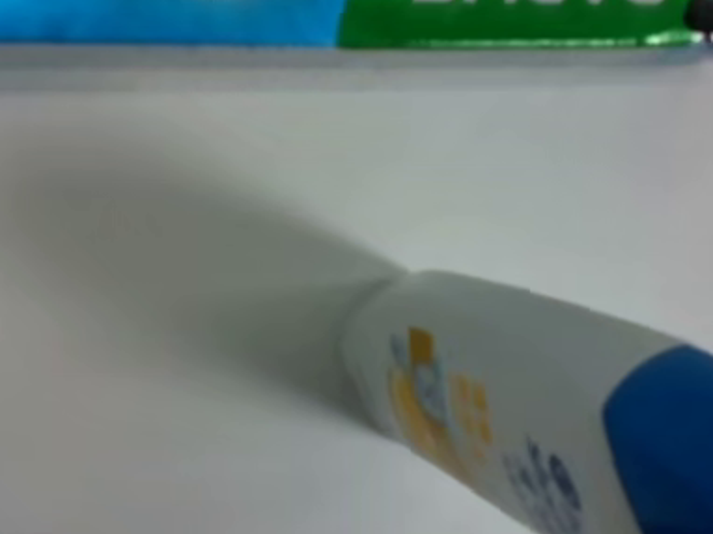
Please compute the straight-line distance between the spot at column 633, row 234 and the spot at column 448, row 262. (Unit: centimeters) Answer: about 5.7 centimeters
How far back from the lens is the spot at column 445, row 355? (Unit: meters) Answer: about 0.226 meters
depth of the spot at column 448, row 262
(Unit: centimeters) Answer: about 29.8 centimeters
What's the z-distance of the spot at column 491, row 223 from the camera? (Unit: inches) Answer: about 11.9 inches
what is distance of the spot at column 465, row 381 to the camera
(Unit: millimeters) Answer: about 218 millimeters
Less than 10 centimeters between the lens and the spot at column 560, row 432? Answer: no
